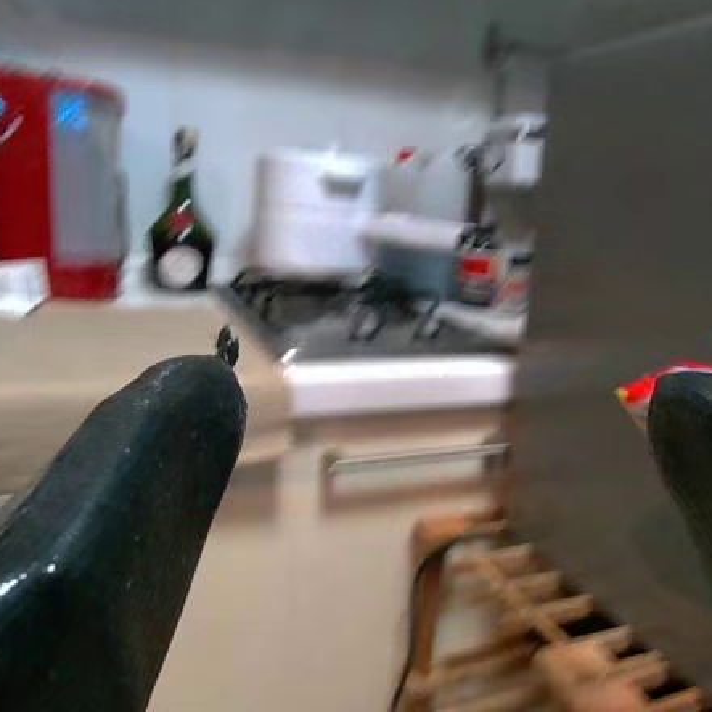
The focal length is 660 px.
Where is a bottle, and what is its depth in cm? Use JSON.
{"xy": [182, 238], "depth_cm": 96.4}
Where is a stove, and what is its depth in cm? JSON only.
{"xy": [372, 317], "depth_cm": 84.2}
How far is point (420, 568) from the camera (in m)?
0.70
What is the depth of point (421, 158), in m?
1.09
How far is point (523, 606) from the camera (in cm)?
58.5
